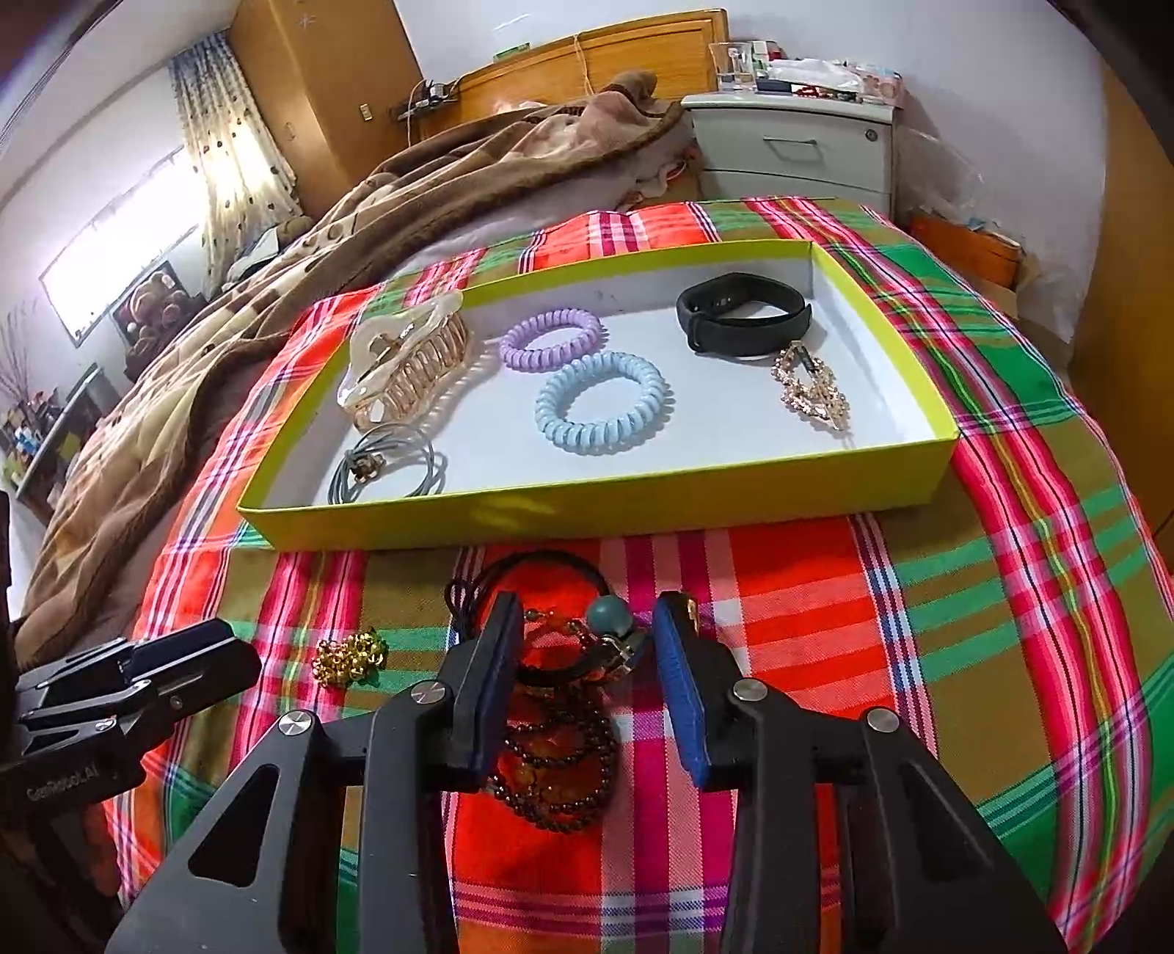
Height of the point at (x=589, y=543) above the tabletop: 0 cm
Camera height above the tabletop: 13 cm
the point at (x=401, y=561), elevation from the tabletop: 0 cm
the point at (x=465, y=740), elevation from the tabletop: 5 cm
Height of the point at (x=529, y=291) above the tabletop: 2 cm
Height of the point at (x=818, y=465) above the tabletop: 3 cm
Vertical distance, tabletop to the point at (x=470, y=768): 6 cm
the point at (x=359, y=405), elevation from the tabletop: 3 cm
